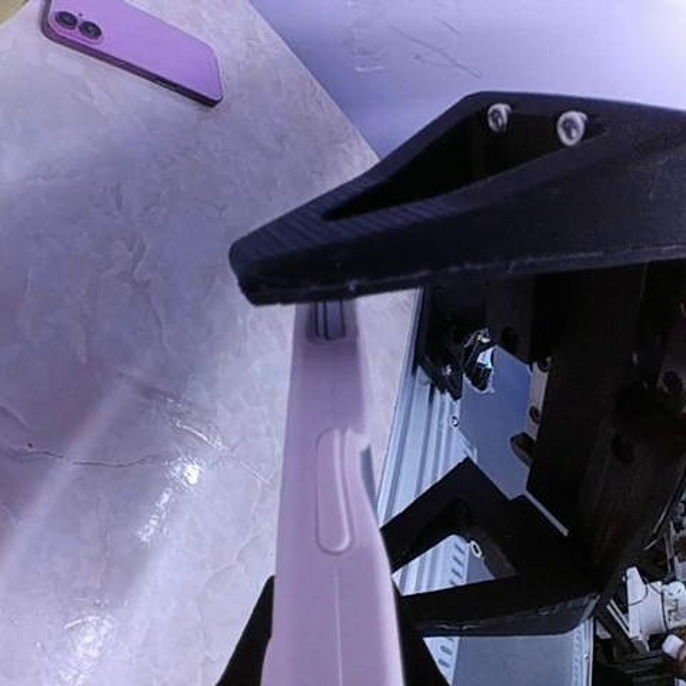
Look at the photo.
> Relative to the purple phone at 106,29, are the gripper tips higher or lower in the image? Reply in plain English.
The gripper tips are lower in the image.
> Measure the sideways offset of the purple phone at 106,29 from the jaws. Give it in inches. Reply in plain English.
From here, 5.6 inches left.
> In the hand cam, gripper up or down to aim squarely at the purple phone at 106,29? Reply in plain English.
In the picture, up.
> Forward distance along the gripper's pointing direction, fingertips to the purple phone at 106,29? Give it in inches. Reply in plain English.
10.6 inches forward.
